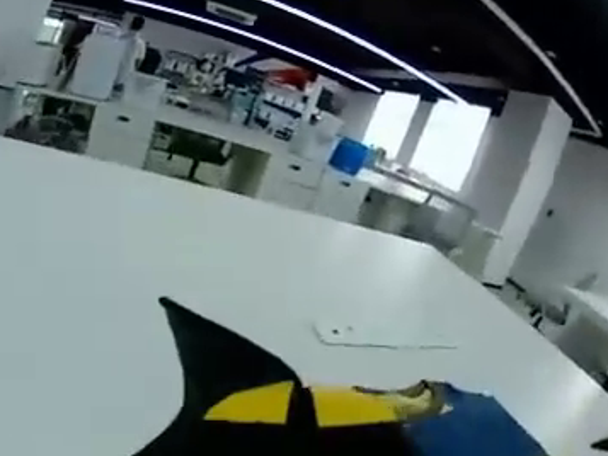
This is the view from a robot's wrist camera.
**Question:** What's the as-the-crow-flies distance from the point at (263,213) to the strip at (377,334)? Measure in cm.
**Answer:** The distance separating the point at (263,213) and the strip at (377,334) is roughly 48cm.

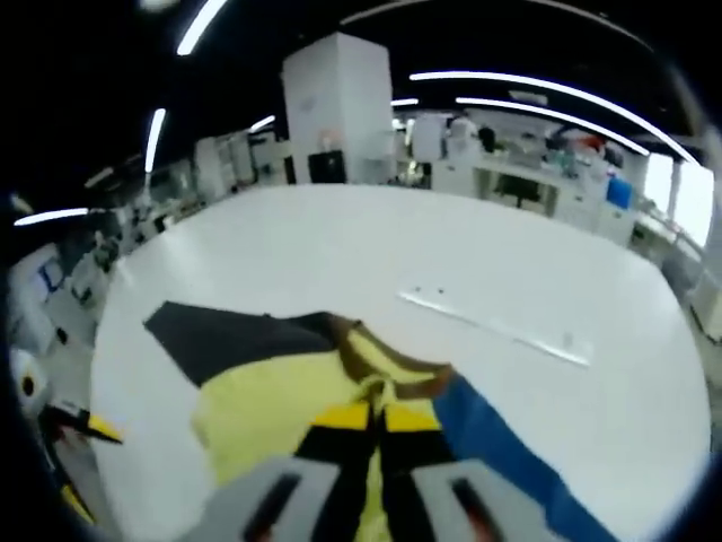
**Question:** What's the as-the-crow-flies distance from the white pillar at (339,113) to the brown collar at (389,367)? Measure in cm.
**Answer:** The distance separating the white pillar at (339,113) and the brown collar at (389,367) is roughly 272cm.

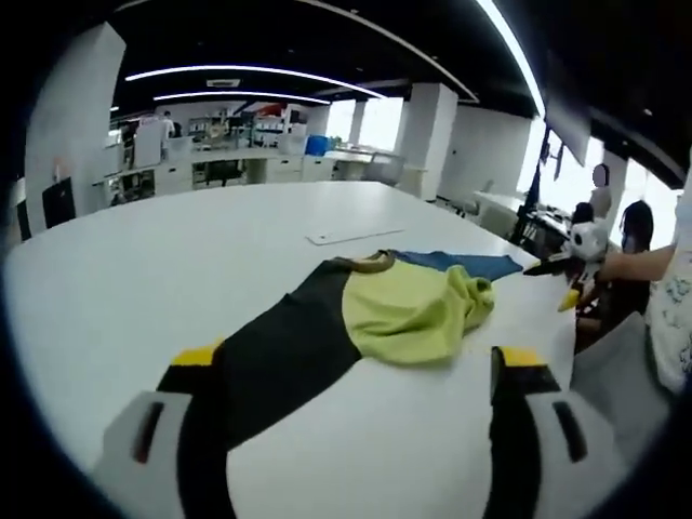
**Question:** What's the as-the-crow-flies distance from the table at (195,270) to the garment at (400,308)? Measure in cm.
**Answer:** The distance separating the table at (195,270) and the garment at (400,308) is roughly 36cm.

